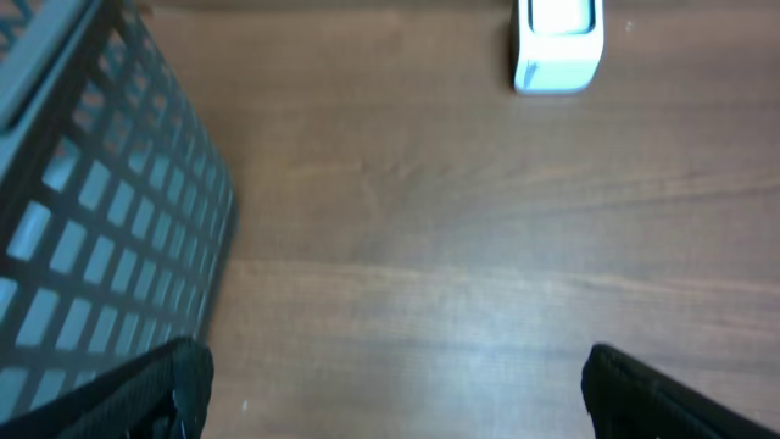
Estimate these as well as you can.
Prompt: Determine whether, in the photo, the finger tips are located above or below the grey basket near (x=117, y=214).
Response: Below.

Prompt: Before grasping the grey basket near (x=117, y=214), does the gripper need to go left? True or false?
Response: True.

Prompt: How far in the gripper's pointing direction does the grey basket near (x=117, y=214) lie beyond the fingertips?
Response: 14.1 centimeters.

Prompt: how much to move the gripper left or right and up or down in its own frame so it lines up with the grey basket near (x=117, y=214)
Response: 16.3 centimeters left / 2.8 centimeters down.

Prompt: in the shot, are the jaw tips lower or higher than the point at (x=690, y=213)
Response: Lower.

